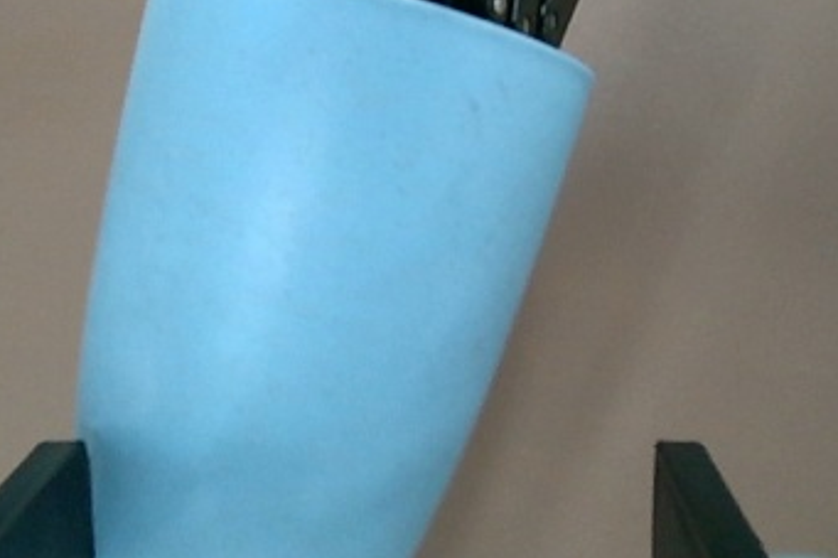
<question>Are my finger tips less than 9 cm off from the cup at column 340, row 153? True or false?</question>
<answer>True</answer>
